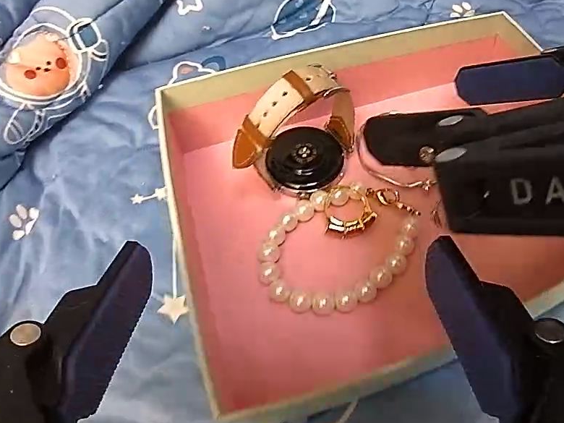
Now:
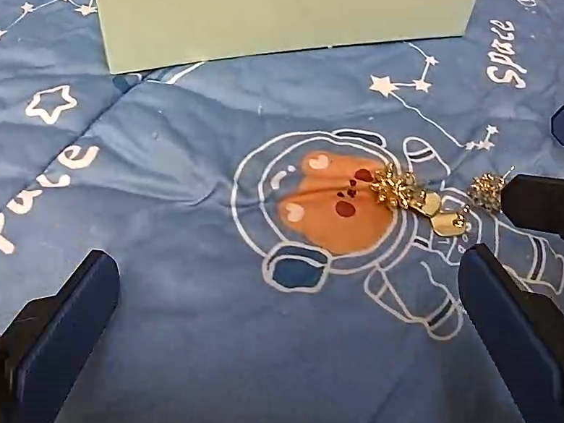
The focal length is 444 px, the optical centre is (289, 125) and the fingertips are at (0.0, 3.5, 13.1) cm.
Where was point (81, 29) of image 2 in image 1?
[177, 352]
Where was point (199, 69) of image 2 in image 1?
[353, 418]
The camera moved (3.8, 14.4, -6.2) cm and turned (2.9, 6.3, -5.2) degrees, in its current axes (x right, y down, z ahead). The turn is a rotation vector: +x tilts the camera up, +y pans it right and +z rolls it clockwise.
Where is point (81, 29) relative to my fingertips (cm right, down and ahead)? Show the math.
Match in image 1: (177, 352)
Lens distortion: too large to triangulate
Depth: about 20.9 cm
Right of the camera: about -10.8 cm
Down from the camera: about -5.0 cm
From the fingertips = (right, down, depth) - fingertips = (-10.8, -5.0, 20.9) - (0.0, 3.5, 13.1) = (-10.8, -8.5, 7.8) cm
Between the fingers? no
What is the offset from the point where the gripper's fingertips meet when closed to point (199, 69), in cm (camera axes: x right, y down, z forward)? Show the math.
Match in image 1: (353, 418)
Lens distortion: too large to triangulate
Depth: about 19.8 cm
Right of the camera = (x - centre x) * depth / focal length = (199 - 289) * 19.8 / 444 = -4.0 cm
Down from the camera = (y - centre y) * depth / focal length = (69 - 125) * 19.8 / 444 = -2.5 cm
From the fingertips = (right, down, depth) - fingertips = (-4.0, -2.5, 19.8) - (0.0, 3.5, 13.1) = (-4.0, -6.0, 6.7) cm
Between the fingers? no
